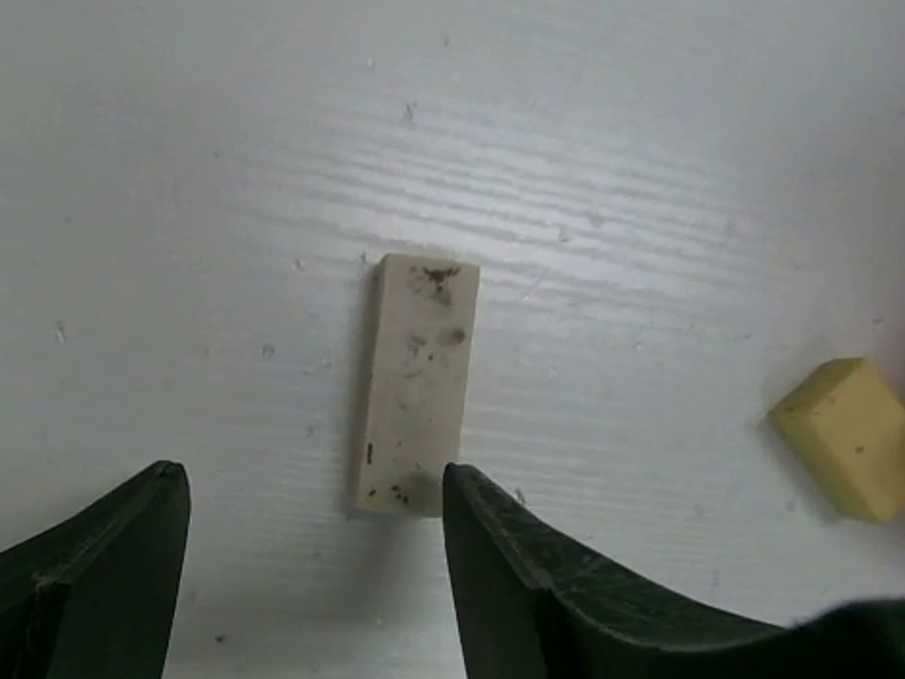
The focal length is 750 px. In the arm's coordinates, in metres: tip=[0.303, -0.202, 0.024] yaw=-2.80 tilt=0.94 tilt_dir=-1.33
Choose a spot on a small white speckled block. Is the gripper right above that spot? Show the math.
Small white speckled block: at (415, 380)
Going straight down, the gripper lands at: (307, 474)
Error right in the image ≈ 0.022 m
Error up in the image ≈ 0.020 m
Image right, in the arm's axes = (cos(yaw), sin(yaw)) = (cos(-2.80), sin(-2.80)) = (-0.942, -0.335)
Image up, in the arm's axes = (-sin(yaw), cos(yaw)) = (0.335, -0.942)
Move = error right * image right + error up * image up = 0.022 * (-0.942, -0.335) + 0.020 * (0.335, -0.942) = (-0.014, -0.026) m
New position = tip + move = (0.303, -0.202) + (-0.014, -0.026) = (0.289, -0.228) m
Length of the move = sqrt((-0.014)^2 + (-0.026)^2) = 0.030 m
Lined up (within 0.02 m)? 0.030 >= 0.02, so no
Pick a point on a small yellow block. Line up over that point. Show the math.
Small yellow block: at (856, 463)
Going straight down, the gripper lands at: (307, 474)
Error right in the image ≈ 0.123 m
Error up in the image ≈ 0.002 m
Image right, in the arm's axes = (cos(yaw), sin(yaw)) = (cos(-2.80), sin(-2.80)) = (-0.942, -0.335)
Image up, in the arm's axes = (-sin(yaw), cos(yaw)) = (0.335, -0.942)
Move = error right * image right + error up * image up = 0.123 * (-0.942, -0.335) + 0.002 * (0.335, -0.942) = (-0.115, -0.043) m
New position = tip + move = (0.303, -0.202) + (-0.115, -0.043) = (0.188, -0.245) m
Length of the move = sqrt((-0.115)^2 + (-0.043)^2) = 0.123 m
Lined up to begin with (within 0.02 m)? 0.123 >= 0.02, so no
